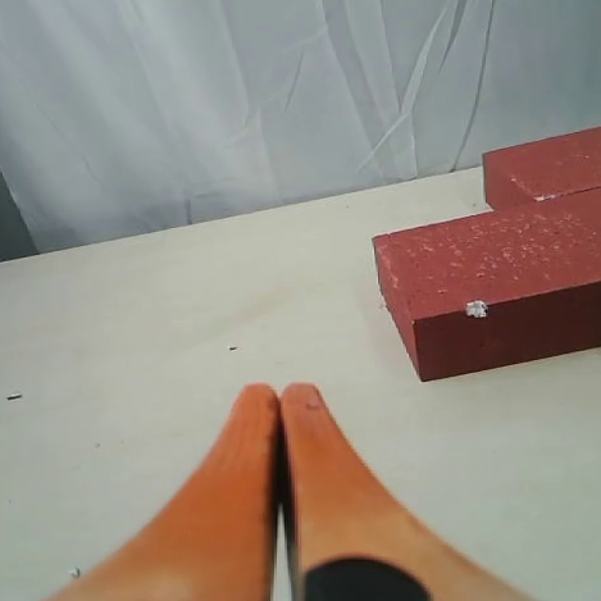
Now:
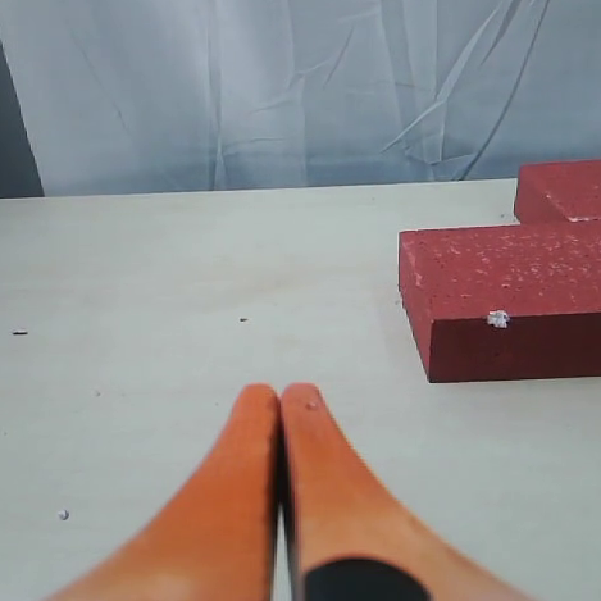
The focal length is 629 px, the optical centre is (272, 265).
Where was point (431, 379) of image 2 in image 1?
[422, 378]
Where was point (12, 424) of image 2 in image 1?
[14, 490]
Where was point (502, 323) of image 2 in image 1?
[482, 312]
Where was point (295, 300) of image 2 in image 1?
[281, 321]
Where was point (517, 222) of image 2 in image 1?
[488, 209]
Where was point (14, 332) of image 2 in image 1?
[8, 397]
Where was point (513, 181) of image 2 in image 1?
[479, 169]
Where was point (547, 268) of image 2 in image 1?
[519, 251]
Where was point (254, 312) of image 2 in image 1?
[242, 338]
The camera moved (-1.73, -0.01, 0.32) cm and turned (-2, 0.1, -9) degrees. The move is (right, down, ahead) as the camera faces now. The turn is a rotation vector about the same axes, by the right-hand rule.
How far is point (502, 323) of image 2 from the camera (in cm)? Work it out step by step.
Same point in image 1: (482, 312)
Lens distortion: small
With the camera's turn undone = (482, 312) rotated by (2, -0.1, 9) degrees = (472, 322)
Disparity in x = 472 - 502 = -30 px
Pixels from centre = 472 - 272 = 200 px
Depth = (focal length * move right - pixels from centre * move ahead) / disparity = (629 * (-1.73) - 200 * 0.32) / (-30) = (-1088.17 - 64) / (-30) = -1152.17 / (-30) = 38.4 cm
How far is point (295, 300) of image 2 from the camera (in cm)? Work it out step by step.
Same point in image 1: (281, 321)
Lens distortion: small
With the camera's turn undone = (281, 321) rotated by (2, -0.1, 9) degrees = (273, 300)
Disparity in x = 273 - 295 = -22 px
Pixels from centre = 273 - 272 = 1 px
Depth = (focal length * move right - pixels from centre * move ahead) / disparity = (629 * (-1.73) - 1 * 0.32) / (-22) = (-1088.17 - 0.32) / (-22) = -1088.49 / (-22) = 49.5 cm
